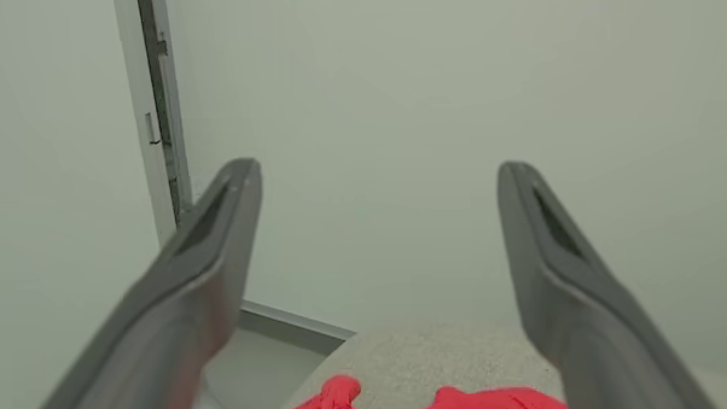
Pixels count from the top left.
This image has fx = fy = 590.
> How much more depth does the spot at <407, 93> have than the spot at <150, 358> in centimetres?
61.8 cm
> Find the distance between the spot at <397, 214> and the camera. (Unit: centimetres)
76.6 cm
> Please report the distance between the lens and the spot at <312, 147>. (Unit: centimetres)
78.2 cm
> is the spot at <490, 339> closer than 20 cm to the camera
(yes/no)
no
